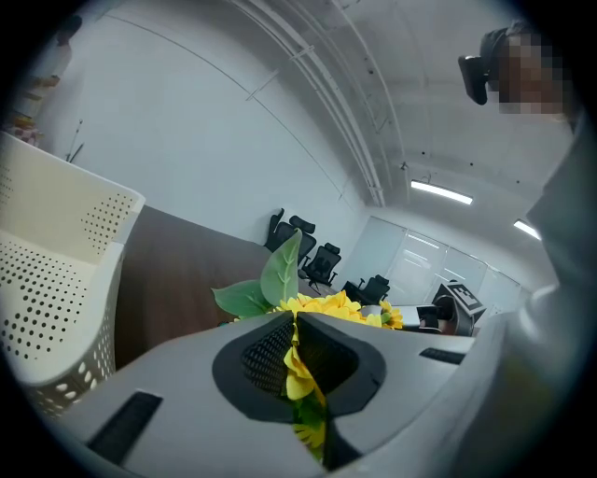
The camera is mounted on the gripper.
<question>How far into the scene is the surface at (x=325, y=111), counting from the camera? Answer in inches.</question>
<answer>72.1 in</answer>
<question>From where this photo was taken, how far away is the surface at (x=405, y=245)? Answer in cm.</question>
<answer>292.6 cm</answer>
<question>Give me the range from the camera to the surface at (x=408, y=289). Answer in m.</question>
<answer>2.617 m</answer>
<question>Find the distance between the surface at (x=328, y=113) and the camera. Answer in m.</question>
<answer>1.889 m</answer>
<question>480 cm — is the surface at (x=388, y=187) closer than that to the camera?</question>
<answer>yes</answer>
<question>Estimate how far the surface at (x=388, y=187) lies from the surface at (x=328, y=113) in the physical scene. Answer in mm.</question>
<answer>2652 mm</answer>
